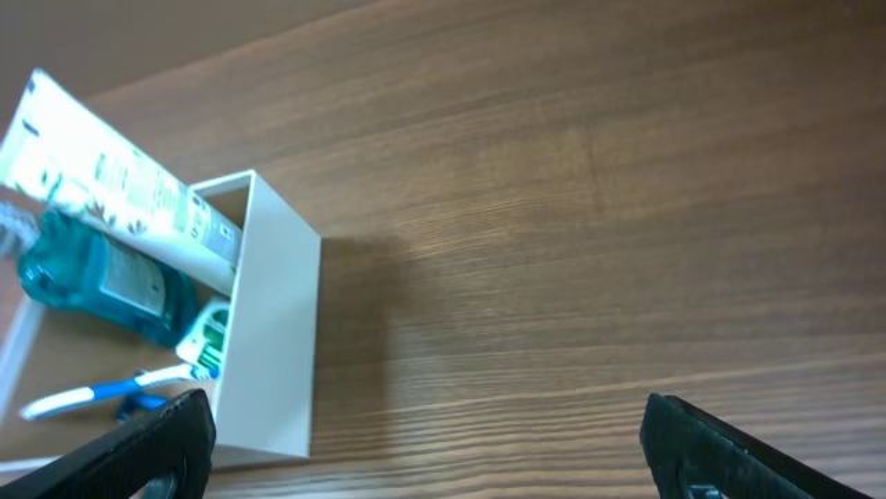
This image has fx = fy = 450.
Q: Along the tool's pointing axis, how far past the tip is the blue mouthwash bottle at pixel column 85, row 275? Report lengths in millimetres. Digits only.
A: 199
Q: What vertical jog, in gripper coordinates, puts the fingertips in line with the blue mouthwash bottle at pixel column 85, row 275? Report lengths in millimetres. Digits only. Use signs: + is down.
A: 74
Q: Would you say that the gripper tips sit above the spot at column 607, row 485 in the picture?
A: Yes
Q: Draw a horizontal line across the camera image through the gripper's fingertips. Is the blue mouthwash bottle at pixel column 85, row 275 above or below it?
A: Above
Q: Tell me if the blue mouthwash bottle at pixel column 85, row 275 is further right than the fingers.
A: No
